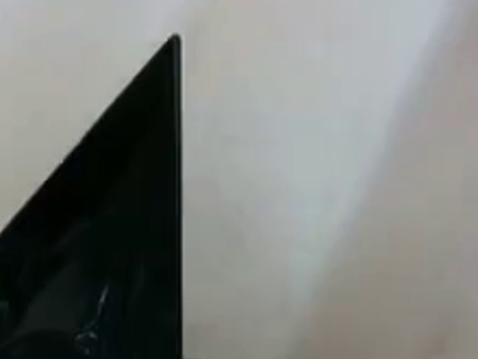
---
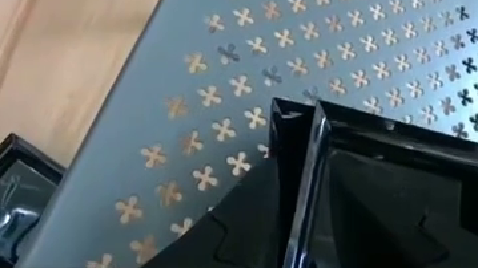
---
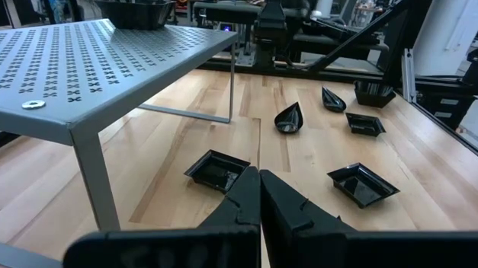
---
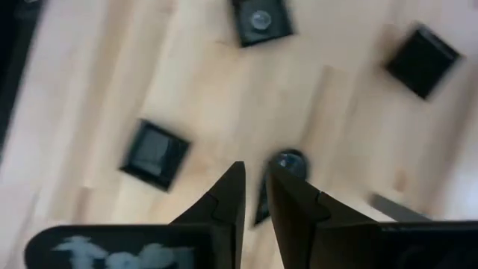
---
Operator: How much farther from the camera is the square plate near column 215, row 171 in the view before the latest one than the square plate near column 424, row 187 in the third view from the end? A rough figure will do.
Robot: 200 millimeters.
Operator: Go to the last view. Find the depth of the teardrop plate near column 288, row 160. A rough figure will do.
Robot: 277 millimeters.
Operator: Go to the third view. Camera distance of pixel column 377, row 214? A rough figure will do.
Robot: 286 millimeters.
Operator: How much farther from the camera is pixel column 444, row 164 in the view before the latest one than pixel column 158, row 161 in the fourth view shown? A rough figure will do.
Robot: 108 millimeters.
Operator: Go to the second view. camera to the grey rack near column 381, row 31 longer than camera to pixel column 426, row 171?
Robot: Yes.
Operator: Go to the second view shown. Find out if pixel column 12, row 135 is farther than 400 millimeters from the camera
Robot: No.
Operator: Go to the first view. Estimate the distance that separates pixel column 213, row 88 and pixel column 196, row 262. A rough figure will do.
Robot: 38 millimeters.
